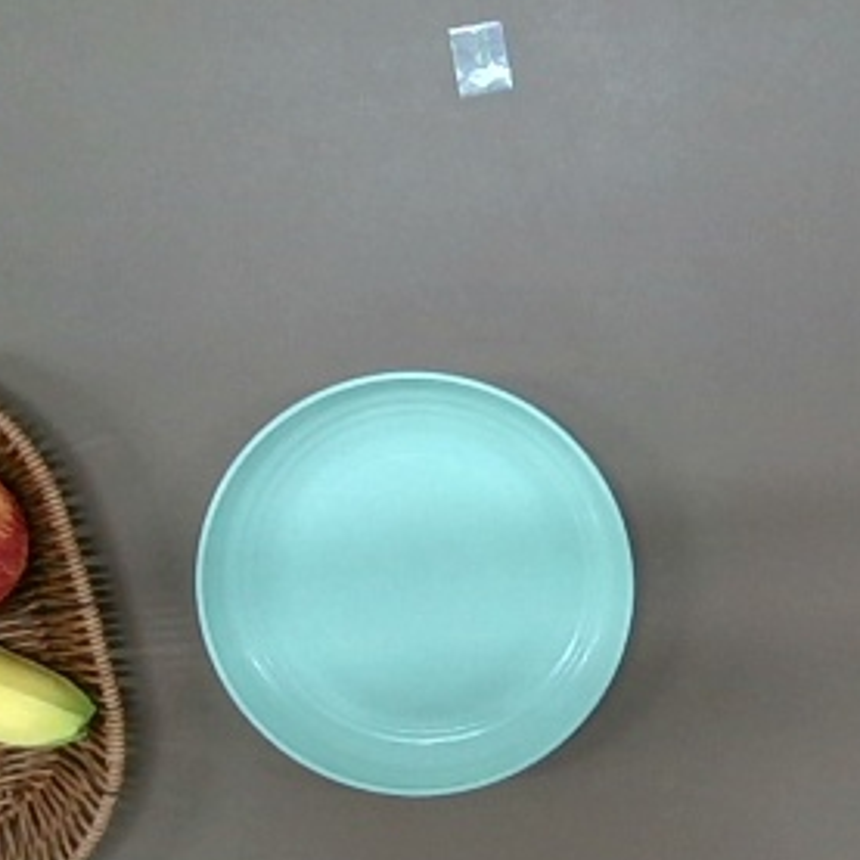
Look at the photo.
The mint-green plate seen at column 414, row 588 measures 20.0 centimetres across.
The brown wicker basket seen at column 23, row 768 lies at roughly 57.7 centimetres from the camera.
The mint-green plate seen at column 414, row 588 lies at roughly 56.8 centimetres from the camera.
